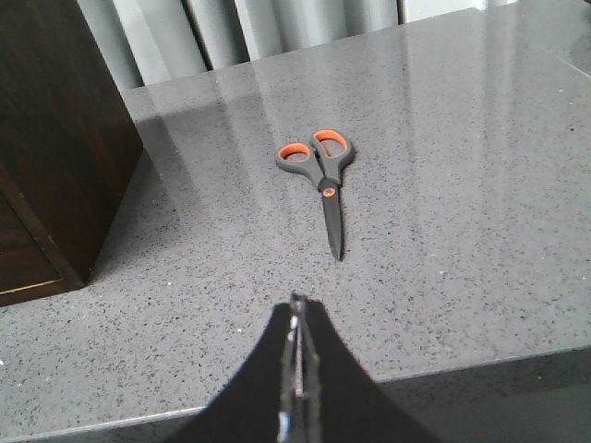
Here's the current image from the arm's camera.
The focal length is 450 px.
d_depth(the spot at pixel <205, 57>, the spot at pixel <398, 413>) ... 73.8 centimetres.
deeper of the spot at pixel <76, 163> and the spot at pixel <395, 422> ... The spot at pixel <76, 163>.
which farther the spot at pixel <496, 253> vs the spot at pixel <149, 67> ... The spot at pixel <149, 67>.
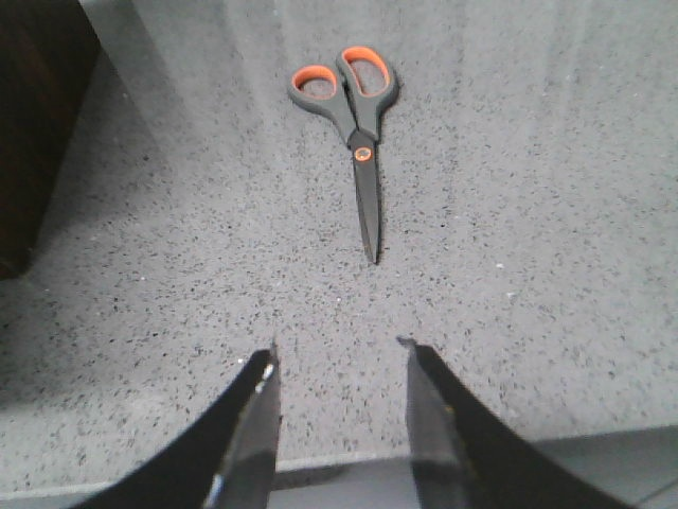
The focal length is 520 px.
d_depth(the spot at pixel <554, 135>, the spot at pixel <328, 411>) ... 9.0 centimetres.
deeper of the spot at pixel <337, 101> and the spot at pixel <165, 81> ... The spot at pixel <165, 81>.
which farther the spot at pixel <378, 416> vs the spot at pixel <450, 204> ... The spot at pixel <450, 204>.
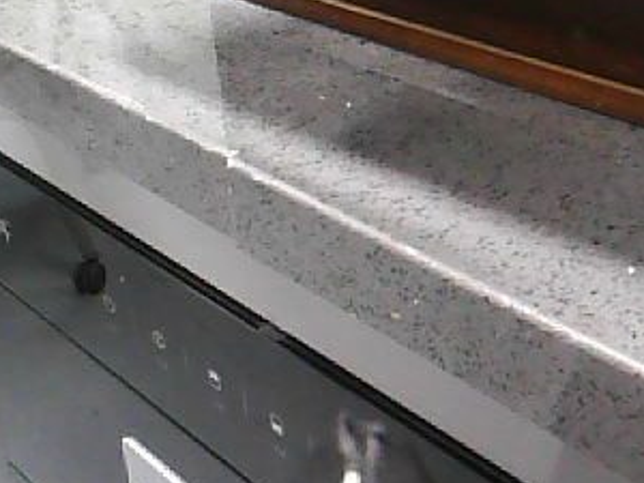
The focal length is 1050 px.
d_depth(the spot at pixel <196, 273>, the spot at pixel <185, 149>) ... 8.0 centimetres.
deeper of the spot at pixel <419, 404> and the spot at pixel <86, 247> ... The spot at pixel <86, 247>.
which farther the spot at pixel <89, 1> vs the spot at pixel <252, 331> ... The spot at pixel <89, 1>.
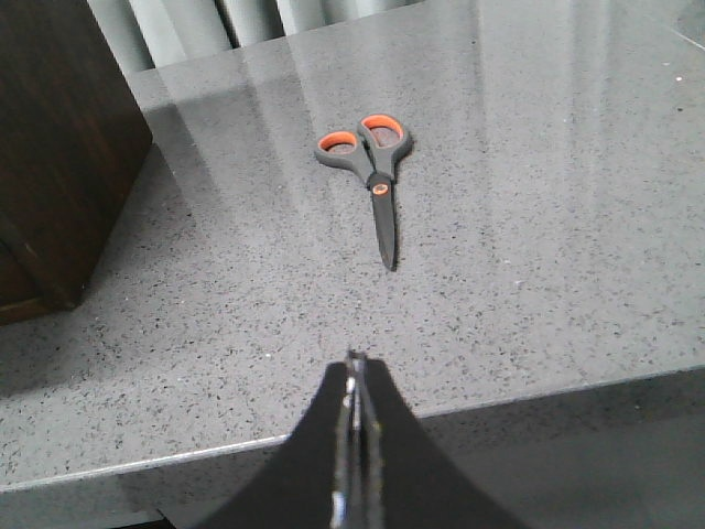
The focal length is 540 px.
d_depth(the spot at pixel <556, 154>, the spot at pixel <664, 200>) ... 6.2 centimetres.
deeper of the spot at pixel <199, 164> and the spot at pixel <199, 411> ... The spot at pixel <199, 164>.
